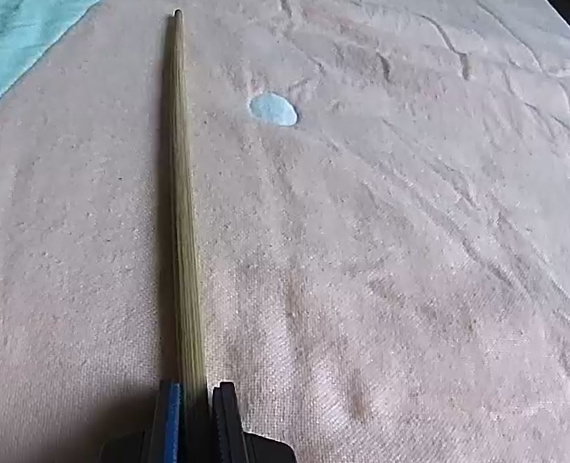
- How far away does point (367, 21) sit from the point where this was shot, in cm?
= 27.7
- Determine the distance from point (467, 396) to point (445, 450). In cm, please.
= 1.9
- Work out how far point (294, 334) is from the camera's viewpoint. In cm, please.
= 14.3
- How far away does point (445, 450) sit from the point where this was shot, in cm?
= 12.7
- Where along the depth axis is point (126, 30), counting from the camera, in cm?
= 23.1
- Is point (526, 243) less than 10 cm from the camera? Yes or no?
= no
